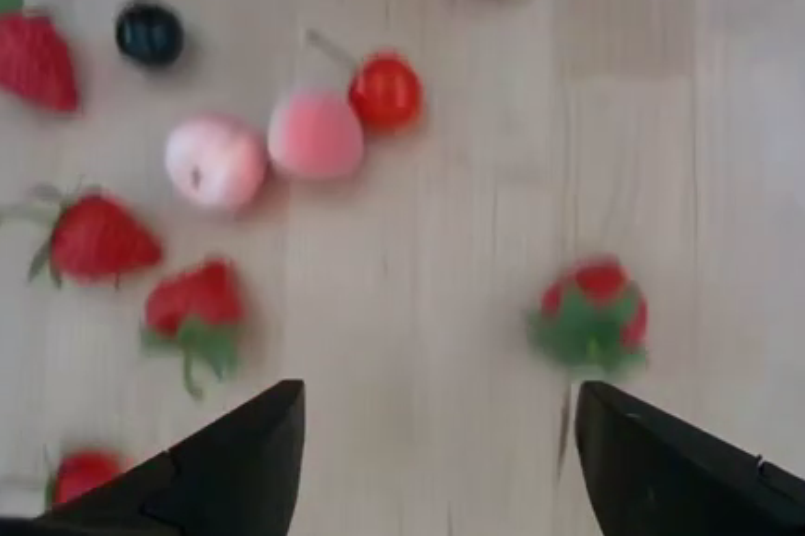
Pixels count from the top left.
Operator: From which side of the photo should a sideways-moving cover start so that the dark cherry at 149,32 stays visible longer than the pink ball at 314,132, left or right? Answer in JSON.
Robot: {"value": "right"}
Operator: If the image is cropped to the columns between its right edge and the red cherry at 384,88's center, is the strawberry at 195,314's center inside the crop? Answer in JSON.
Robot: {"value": "no"}
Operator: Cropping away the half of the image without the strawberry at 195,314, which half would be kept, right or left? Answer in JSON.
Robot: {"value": "left"}
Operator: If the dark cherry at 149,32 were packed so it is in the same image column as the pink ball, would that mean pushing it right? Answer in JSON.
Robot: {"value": "yes"}
